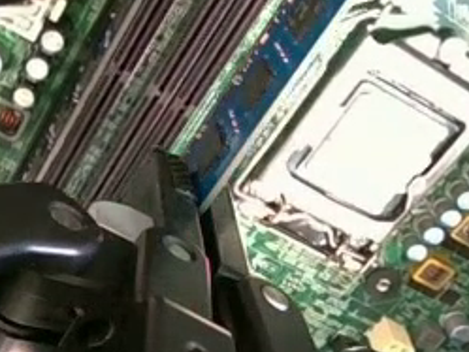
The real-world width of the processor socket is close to 64 mm.
